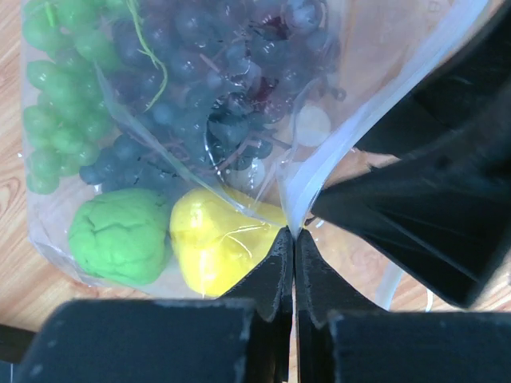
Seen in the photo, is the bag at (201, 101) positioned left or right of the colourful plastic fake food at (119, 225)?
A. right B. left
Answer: A
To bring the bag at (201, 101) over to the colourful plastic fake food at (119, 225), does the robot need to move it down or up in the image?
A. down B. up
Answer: A
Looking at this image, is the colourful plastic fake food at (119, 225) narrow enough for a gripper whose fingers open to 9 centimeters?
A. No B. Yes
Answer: B
